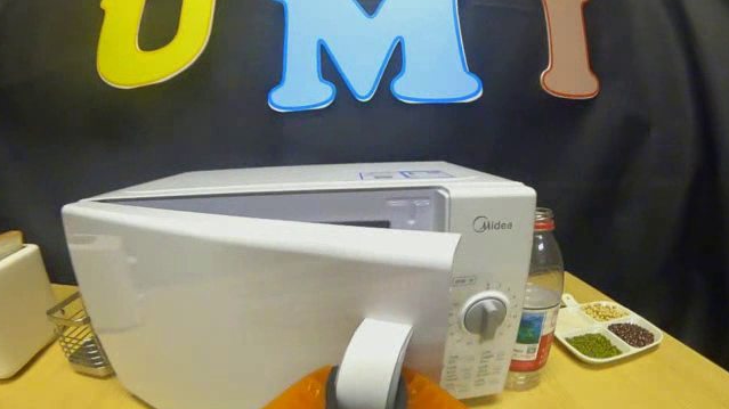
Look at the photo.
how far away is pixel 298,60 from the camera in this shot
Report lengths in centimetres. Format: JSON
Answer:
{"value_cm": 56.0}
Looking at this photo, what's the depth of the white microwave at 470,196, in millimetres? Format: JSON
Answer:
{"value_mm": 262}
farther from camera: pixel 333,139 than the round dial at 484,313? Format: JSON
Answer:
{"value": true}
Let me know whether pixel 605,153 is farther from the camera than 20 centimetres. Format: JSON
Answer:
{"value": true}
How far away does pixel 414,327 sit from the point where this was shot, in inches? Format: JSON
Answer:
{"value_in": 5.0}
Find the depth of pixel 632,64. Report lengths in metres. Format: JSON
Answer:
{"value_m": 0.553}
